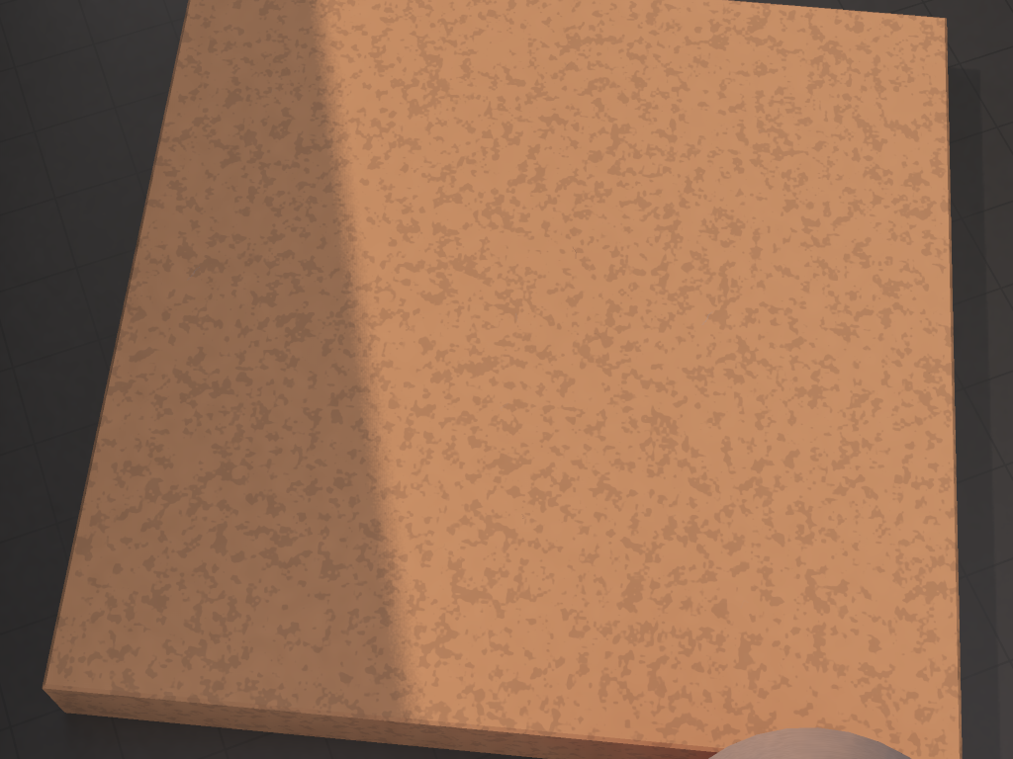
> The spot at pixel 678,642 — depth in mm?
363 mm
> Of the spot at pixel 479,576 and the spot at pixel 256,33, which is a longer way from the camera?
the spot at pixel 256,33
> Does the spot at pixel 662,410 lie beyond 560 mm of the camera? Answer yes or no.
no
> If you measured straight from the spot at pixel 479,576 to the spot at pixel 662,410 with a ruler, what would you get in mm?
58 mm
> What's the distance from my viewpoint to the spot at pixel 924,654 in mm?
363 mm
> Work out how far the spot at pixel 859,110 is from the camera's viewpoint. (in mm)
422 mm
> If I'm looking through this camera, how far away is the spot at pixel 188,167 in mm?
412 mm
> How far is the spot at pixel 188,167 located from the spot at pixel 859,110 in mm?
167 mm
